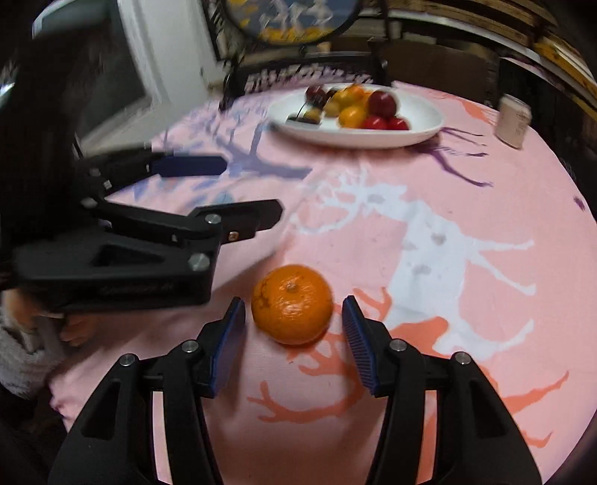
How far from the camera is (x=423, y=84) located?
0.782m

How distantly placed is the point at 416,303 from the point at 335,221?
89 mm

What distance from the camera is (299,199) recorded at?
0.662 ft

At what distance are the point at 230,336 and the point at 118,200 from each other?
0.321 meters

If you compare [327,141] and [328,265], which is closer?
[328,265]

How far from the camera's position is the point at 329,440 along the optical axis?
8.5 cm

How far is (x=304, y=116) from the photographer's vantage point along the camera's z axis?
248 mm

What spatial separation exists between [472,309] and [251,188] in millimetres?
219

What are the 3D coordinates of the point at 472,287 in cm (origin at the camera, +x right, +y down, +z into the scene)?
(12.5, 3.1, 12.4)

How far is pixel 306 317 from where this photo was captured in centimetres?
10.6

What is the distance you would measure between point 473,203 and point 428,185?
0.169 ft

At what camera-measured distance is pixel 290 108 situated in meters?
0.329

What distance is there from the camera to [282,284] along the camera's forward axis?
11.4cm

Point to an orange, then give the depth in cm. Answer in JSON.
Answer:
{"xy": [293, 304], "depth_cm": 10.7}

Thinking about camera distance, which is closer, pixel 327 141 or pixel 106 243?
pixel 106 243

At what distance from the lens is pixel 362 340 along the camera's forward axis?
0.259 feet

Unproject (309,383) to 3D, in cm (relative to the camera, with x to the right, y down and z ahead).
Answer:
(0.8, 7.6, 10.8)
